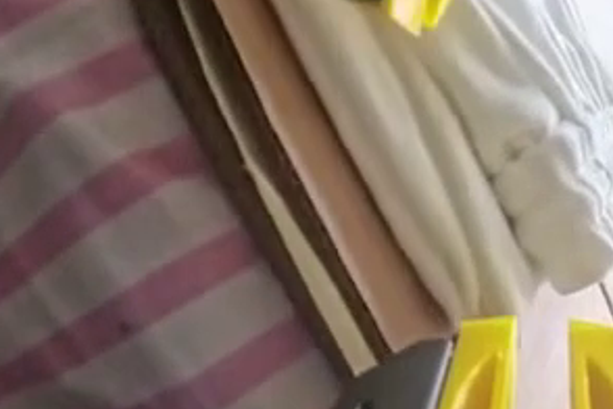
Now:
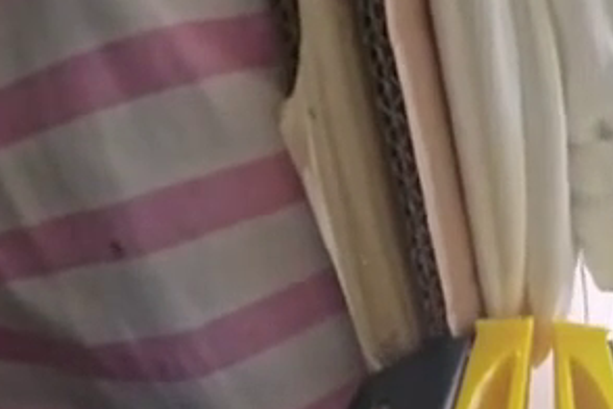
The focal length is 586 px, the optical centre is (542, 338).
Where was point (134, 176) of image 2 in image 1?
[126, 272]
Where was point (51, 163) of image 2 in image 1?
[70, 277]
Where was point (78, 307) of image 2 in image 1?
[111, 382]
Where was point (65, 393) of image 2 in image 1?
out of view
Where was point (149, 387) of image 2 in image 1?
out of view
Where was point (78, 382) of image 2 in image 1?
out of view
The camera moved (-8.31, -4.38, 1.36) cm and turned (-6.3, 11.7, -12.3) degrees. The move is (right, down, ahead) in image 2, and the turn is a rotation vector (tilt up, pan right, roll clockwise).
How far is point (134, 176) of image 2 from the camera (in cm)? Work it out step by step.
Match in image 1: (126, 272)
Lens distortion: too large to triangulate
Depth by eye ~ 16.9 cm
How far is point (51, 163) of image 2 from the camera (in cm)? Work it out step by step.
Match in image 1: (70, 277)
Lens distortion: too large to triangulate
Depth by eye ~ 16.0 cm
